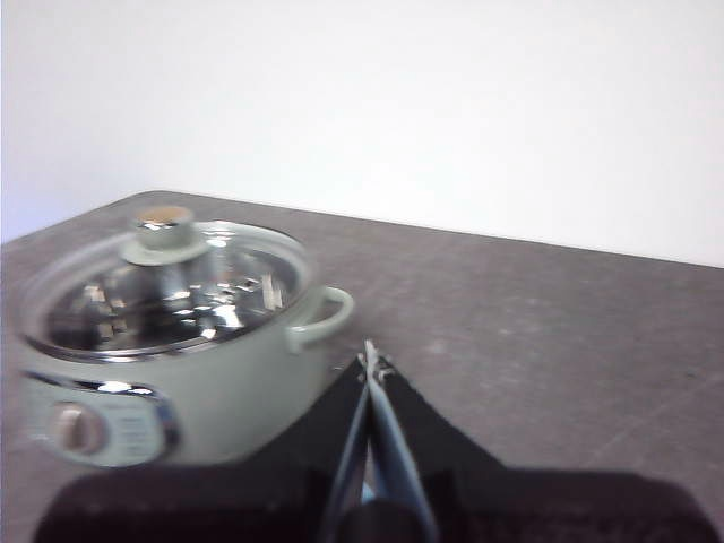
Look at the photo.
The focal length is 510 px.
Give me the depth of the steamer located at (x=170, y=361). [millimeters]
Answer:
341 millimeters
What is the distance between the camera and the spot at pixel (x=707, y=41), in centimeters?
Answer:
61.7 centimeters
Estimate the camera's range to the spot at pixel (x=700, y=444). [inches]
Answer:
17.1 inches
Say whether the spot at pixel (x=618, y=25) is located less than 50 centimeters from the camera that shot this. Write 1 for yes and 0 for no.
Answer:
0
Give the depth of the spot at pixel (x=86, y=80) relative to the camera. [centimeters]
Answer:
101.7 centimeters
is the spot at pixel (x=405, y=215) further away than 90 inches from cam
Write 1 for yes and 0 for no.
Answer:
0
